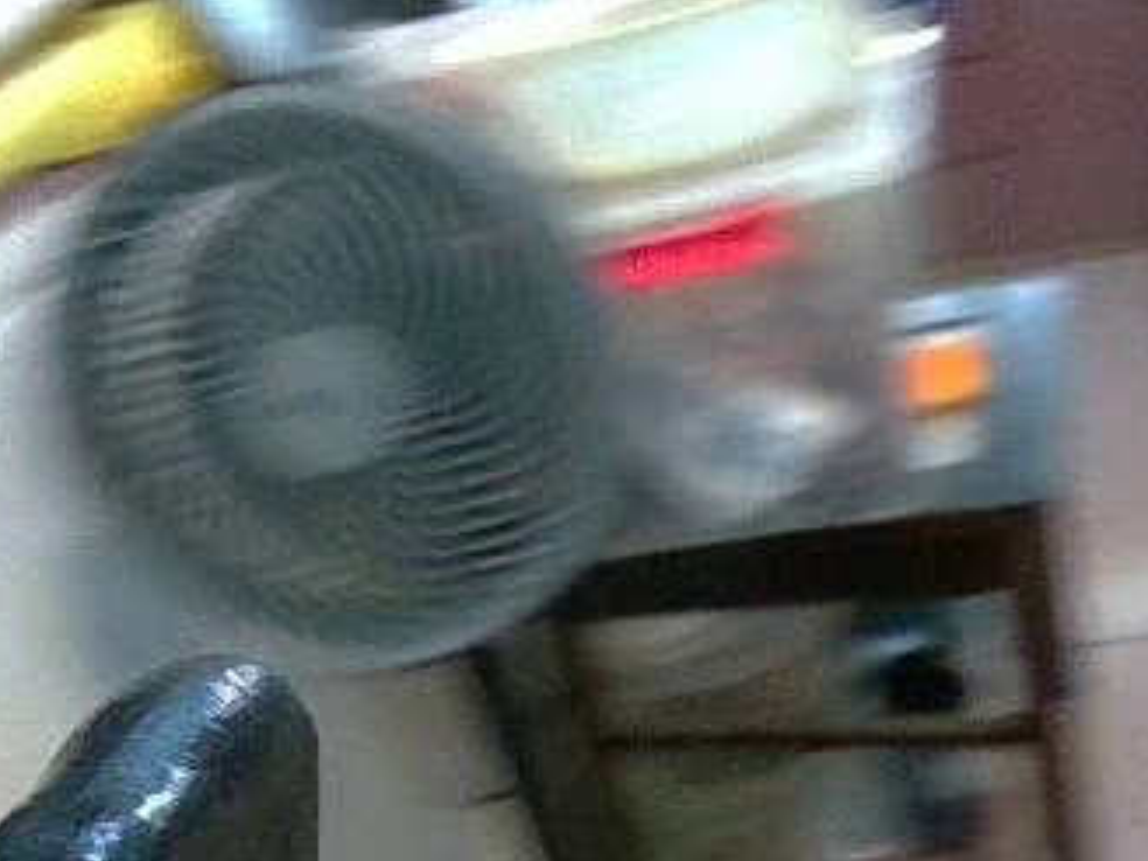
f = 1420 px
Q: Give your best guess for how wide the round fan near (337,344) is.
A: About 0.237m
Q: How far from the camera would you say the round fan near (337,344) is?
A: About 0.552m
